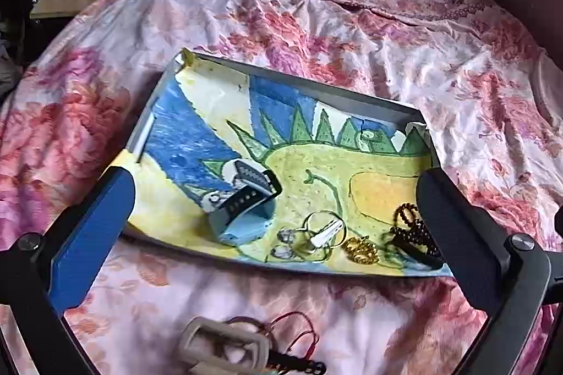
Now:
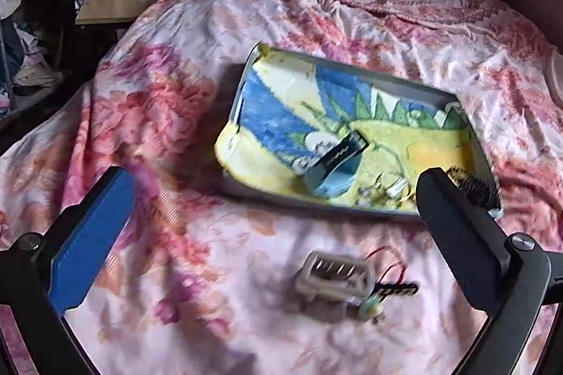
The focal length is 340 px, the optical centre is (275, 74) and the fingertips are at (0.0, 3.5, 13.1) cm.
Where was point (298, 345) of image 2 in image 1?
out of view
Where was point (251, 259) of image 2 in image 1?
[137, 311]
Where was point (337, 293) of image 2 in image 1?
[220, 369]
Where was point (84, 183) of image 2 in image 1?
out of view
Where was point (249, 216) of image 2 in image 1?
[140, 261]
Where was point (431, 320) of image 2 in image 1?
out of view
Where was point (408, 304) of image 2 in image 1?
out of view
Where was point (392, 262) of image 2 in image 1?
[304, 329]
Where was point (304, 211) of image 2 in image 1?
[205, 260]
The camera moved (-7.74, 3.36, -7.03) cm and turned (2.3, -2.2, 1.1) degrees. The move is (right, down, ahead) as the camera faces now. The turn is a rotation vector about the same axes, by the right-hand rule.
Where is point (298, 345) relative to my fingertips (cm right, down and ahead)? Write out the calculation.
Same point in image 1: out of view, so can't triangulate
Depth by eye ≈ 20.3 cm
Right of the camera ≈ 1.8 cm
Down from the camera ≈ 21.3 cm
Offset = (right, down, depth) - fingertips = (1.8, 21.3, 20.3) - (0.0, 3.5, 13.1) = (1.8, 17.8, 7.2) cm
Between the fingers? no
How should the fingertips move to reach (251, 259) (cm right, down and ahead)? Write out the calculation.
Same point in image 1: (137, 311)
Lens distortion: too large to triangulate
Depth by eye ≈ 27.2 cm
Right of the camera ≈ -2.2 cm
Down from the camera ≈ 16.6 cm
Offset = (right, down, depth) - fingertips = (-2.2, 16.6, 27.2) - (0.0, 3.5, 13.1) = (-2.2, 13.1, 14.1) cm
Between the fingers? no
